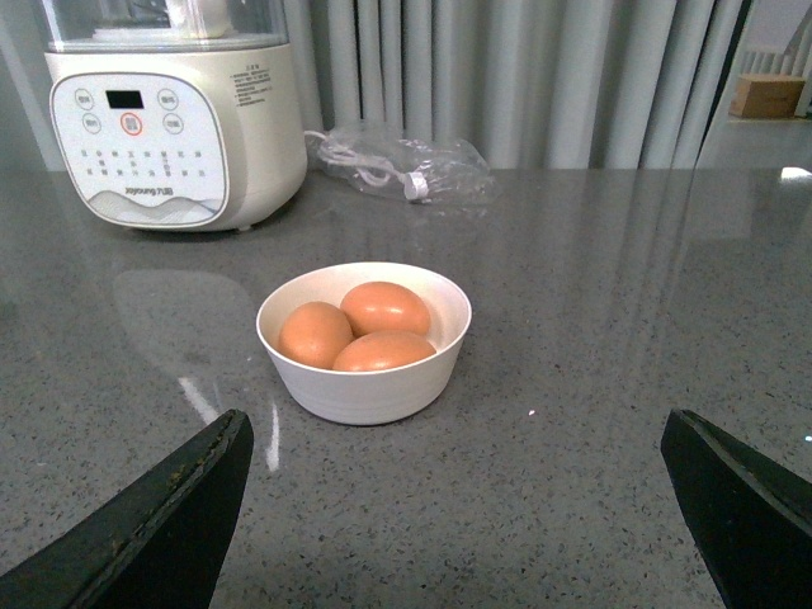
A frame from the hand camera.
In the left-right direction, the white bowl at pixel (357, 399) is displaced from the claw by 3.2 centimeters to the left.
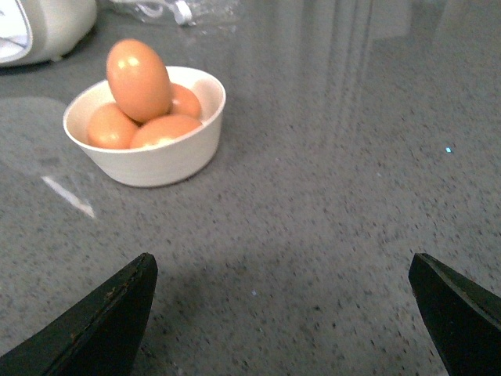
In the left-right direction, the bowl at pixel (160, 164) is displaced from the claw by 6.8 centimeters to the left.
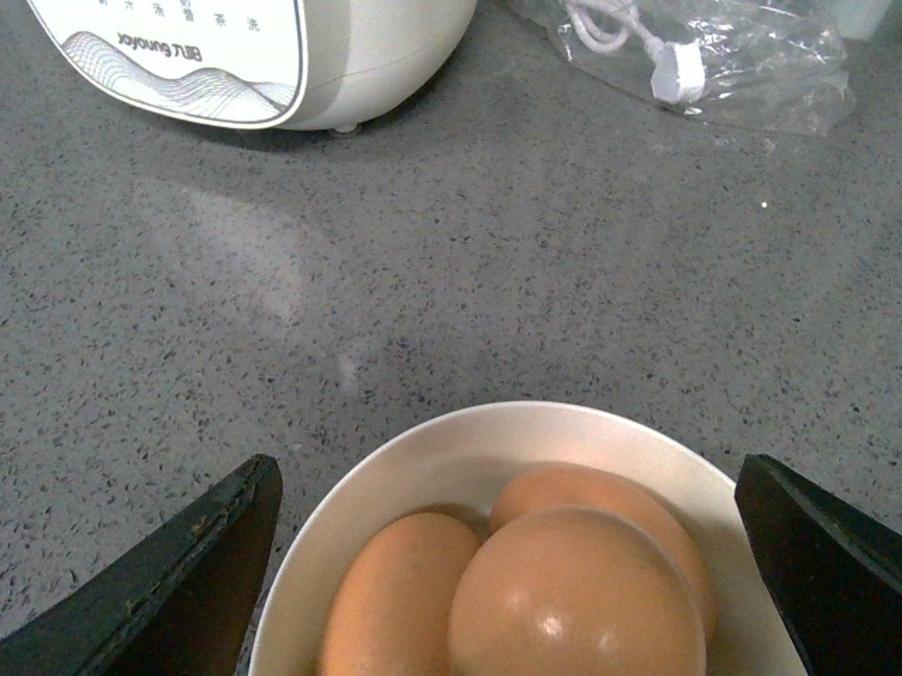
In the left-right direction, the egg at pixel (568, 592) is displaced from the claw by 1.4 centimeters to the right.
